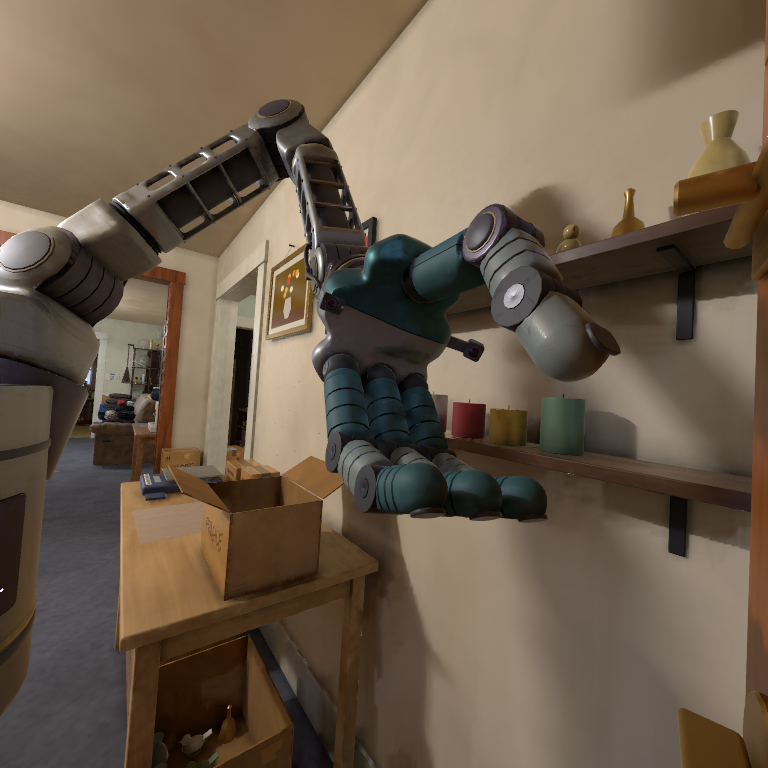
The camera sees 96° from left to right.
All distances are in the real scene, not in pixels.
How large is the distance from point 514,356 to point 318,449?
948 millimetres

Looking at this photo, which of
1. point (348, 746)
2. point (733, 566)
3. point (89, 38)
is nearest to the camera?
point (733, 566)

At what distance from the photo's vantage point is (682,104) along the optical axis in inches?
21.49

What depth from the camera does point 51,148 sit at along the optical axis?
74.15 inches

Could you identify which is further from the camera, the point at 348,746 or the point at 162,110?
the point at 162,110

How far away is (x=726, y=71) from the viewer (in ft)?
1.663

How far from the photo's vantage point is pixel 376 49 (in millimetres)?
1231

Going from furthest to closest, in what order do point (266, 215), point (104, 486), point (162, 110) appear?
1. point (104, 486)
2. point (266, 215)
3. point (162, 110)

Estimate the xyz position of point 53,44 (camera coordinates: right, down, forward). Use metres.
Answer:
(-1.228, -1.261, 1.288)

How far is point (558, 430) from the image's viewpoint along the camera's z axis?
567mm

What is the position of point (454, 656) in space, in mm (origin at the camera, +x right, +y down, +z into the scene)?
(167, 646, 822)

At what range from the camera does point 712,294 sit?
0.503 meters

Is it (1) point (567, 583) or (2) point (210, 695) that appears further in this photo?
(2) point (210, 695)

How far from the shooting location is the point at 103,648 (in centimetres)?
161.1

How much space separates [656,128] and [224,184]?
0.752 metres

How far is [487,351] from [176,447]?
3.254 metres

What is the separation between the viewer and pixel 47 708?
51.41 inches

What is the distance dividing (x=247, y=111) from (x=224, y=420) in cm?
238.1

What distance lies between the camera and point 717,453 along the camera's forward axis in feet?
1.598

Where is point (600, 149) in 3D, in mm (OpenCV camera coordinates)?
(399, -432, 639)

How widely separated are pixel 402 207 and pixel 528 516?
1110 millimetres

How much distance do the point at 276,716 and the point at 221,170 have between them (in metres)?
1.499
